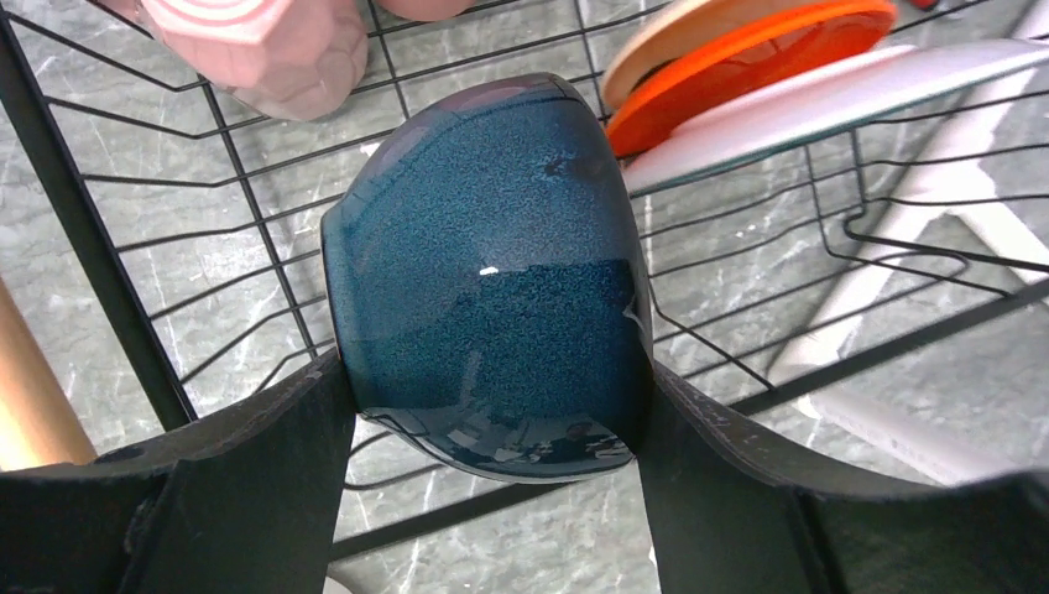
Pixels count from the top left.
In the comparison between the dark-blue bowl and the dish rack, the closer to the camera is the dark-blue bowl.
